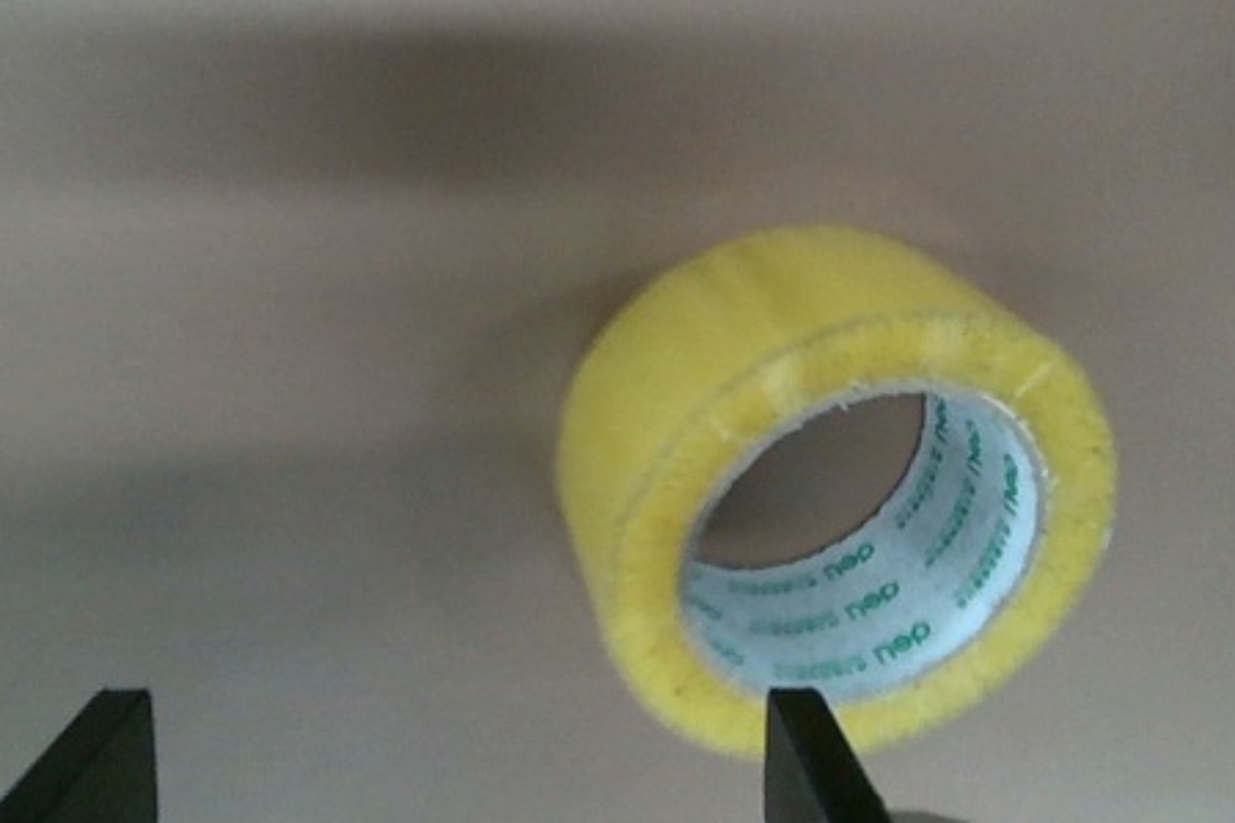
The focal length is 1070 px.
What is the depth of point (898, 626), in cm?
23.1
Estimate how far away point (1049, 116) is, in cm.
22.4
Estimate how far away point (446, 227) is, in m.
0.211
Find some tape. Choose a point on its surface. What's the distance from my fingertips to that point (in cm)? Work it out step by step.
Where the fingertips would meet: pixel (461, 715), depth ~ 16.4 cm
Tape: pixel (779, 328), depth ~ 18.7 cm
Forward = object depth - fingertip depth = 18.7 - 16.4 = 2.3 cm
Right of the fingertips ~ 5.4 cm
Down from the fingertips ~ -5.9 cm
Straight-line distance = sqrt(forward**2 + right**2 + down**2) = sqrt(2.3**2 + 5.4**2 + (-5.9)**2) = 8.3 cm
